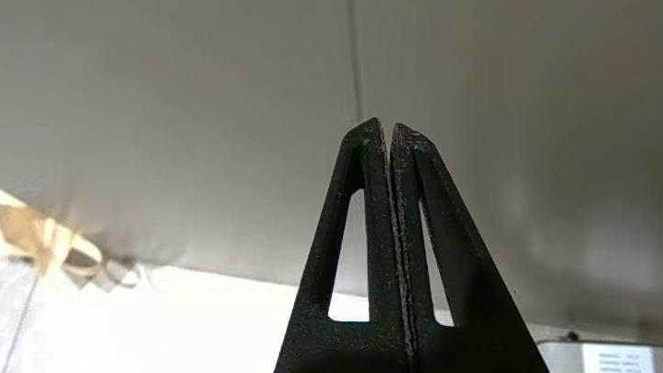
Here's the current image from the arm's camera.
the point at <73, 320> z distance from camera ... 1026 mm
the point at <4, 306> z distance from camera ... 1041 mm
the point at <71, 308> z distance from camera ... 1032 mm
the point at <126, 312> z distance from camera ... 1013 mm
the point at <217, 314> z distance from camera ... 985 mm
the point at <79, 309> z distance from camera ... 1030 mm
